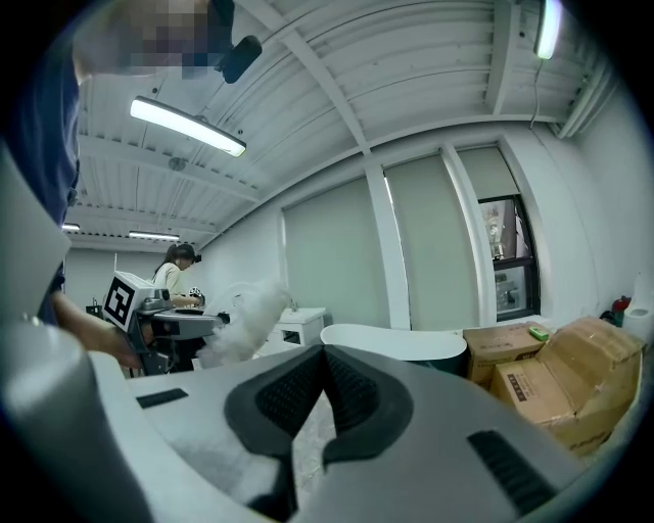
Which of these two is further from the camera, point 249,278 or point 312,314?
point 249,278

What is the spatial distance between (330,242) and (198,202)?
2.495 metres

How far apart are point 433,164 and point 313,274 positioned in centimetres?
207.6

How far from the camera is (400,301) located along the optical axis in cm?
149.1

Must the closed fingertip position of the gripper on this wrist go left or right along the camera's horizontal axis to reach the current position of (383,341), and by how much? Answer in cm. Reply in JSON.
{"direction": "right", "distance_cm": 56.3}

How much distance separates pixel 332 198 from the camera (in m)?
2.034

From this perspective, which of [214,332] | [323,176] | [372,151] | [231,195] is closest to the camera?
[214,332]

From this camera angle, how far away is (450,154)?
3.851ft

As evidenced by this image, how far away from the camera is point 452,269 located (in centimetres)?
135.7

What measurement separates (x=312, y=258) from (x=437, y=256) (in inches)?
61.43

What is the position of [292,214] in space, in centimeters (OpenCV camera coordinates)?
(-56.8, -84.5, 236.8)

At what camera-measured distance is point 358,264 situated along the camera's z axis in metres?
1.844

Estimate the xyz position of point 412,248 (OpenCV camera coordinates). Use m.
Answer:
(0.919, -0.198, 1.565)

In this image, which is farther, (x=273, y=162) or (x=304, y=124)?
(x=273, y=162)

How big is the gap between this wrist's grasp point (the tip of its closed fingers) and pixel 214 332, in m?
0.164

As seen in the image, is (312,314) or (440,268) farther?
(312,314)

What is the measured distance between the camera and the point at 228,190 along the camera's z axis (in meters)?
1.852

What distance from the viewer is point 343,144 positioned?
5.192 feet

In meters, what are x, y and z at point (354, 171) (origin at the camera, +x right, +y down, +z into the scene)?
(0.326, -1.212, 1.762)

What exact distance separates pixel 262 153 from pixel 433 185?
206.8 centimetres

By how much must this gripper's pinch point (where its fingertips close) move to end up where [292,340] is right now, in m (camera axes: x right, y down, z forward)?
(-0.394, 0.783, 1.525)

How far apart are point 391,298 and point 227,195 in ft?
9.538

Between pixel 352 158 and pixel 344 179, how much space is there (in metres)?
0.283

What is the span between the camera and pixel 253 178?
197.8cm

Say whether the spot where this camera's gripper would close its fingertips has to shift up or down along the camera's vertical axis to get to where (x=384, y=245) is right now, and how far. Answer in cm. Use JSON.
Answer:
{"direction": "up", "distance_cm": 27.8}

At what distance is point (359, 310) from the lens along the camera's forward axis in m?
1.818

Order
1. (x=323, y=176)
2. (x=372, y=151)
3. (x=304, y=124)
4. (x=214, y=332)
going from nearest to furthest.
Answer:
(x=214, y=332), (x=304, y=124), (x=372, y=151), (x=323, y=176)
